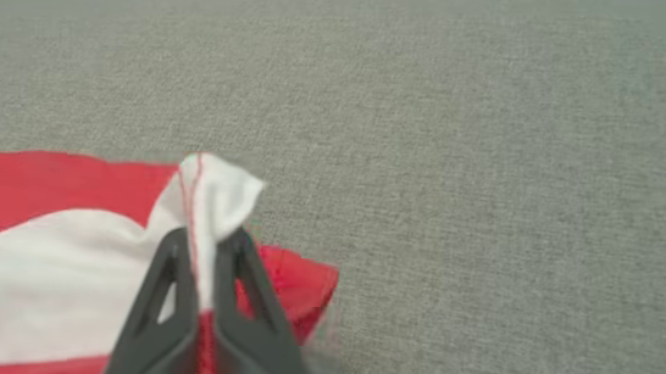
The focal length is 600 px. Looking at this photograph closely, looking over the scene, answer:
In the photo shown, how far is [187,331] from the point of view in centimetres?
7.7

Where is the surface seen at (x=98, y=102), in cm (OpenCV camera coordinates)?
(-11.6, -4.2, 28.3)

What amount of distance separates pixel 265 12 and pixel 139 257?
26.0 centimetres

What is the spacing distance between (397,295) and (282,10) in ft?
0.686

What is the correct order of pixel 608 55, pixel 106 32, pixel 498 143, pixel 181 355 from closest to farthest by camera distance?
pixel 181 355, pixel 498 143, pixel 608 55, pixel 106 32

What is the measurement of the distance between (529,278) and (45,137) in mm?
209

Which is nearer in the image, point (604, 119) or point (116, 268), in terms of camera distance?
point (116, 268)

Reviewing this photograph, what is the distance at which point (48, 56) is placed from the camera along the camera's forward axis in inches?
12.70

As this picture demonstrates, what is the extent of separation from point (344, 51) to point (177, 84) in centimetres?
8.4

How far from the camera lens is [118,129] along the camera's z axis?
0.264 metres

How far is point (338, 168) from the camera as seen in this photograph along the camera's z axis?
0.241 metres

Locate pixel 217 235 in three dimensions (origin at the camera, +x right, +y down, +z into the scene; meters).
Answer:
(-0.019, 0.008, 0.096)

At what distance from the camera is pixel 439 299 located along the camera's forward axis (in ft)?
0.653

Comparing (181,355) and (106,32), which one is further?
(106,32)

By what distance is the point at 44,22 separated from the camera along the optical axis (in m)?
0.364

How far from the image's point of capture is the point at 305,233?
21.8cm

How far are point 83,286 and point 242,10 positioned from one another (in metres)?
0.274

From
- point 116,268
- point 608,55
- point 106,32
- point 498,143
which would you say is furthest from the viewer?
point 106,32

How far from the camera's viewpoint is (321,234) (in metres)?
0.217

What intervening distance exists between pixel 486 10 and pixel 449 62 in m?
0.063

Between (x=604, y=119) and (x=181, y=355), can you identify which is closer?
(x=181, y=355)

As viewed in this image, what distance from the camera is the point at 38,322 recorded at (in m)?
0.108

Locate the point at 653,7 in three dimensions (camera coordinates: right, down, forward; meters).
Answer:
(0.151, -0.086, 0.331)
